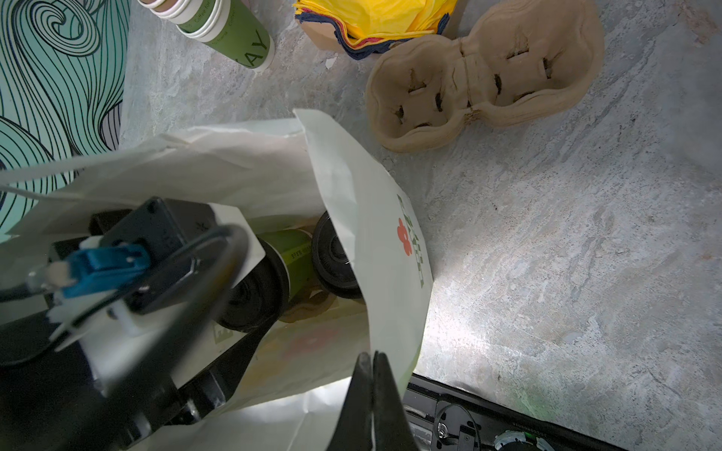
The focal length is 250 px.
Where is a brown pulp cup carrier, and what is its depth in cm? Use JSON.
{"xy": [507, 76], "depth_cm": 28.0}
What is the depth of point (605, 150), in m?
0.272
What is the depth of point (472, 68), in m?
0.263
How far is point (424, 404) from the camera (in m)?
0.324
